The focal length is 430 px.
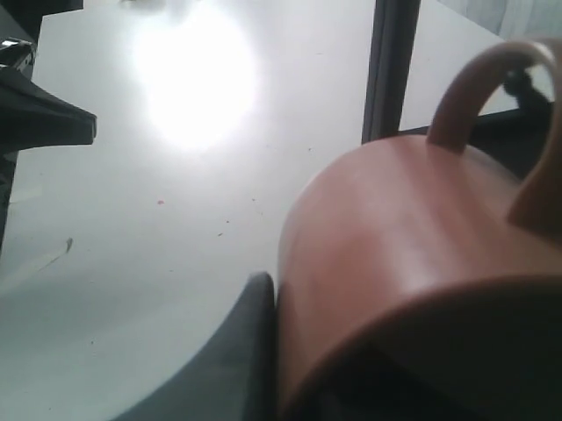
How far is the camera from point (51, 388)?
0.318 meters

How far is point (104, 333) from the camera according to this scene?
0.347 m

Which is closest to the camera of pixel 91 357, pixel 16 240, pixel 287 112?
pixel 91 357

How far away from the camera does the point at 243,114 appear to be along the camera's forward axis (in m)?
0.562

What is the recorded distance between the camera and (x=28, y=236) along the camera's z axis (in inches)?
16.75

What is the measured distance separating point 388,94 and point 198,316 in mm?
235

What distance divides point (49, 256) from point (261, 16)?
0.558 metres

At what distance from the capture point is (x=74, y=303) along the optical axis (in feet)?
1.207

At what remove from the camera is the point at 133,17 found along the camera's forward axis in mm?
795

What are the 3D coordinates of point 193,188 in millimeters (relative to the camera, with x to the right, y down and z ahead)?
(-93, -5, 465)

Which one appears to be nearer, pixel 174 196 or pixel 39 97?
pixel 39 97

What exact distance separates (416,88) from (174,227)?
14.84 inches

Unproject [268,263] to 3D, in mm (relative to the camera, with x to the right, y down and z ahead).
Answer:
(-11, 64, 390)

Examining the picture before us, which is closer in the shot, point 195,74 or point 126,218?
point 126,218

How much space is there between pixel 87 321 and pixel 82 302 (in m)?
0.020

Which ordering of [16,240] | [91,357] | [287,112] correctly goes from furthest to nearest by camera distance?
[287,112] > [16,240] > [91,357]

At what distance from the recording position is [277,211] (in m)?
0.436

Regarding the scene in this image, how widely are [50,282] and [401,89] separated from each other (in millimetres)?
336

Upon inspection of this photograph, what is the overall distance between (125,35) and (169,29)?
76 mm

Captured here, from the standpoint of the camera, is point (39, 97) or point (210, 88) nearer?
point (39, 97)

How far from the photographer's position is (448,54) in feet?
2.146

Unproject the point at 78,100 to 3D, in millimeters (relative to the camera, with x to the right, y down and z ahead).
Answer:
(-279, -128, 604)

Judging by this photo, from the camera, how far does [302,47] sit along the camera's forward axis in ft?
2.251
